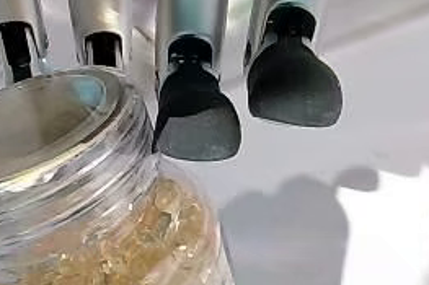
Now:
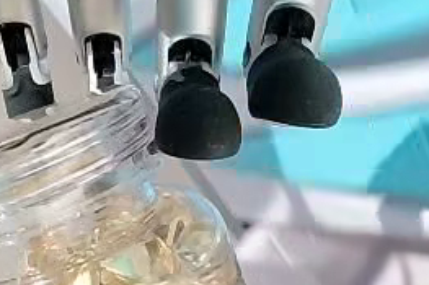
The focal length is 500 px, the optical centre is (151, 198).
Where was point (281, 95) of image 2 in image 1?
on the gripper
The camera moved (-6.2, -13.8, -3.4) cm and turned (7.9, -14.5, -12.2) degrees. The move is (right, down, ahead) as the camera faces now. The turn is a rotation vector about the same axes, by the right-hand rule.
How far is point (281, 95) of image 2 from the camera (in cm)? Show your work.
Same point in image 1: it moves with the camera, so can't triangulate
Depth ≈ 9.5 cm
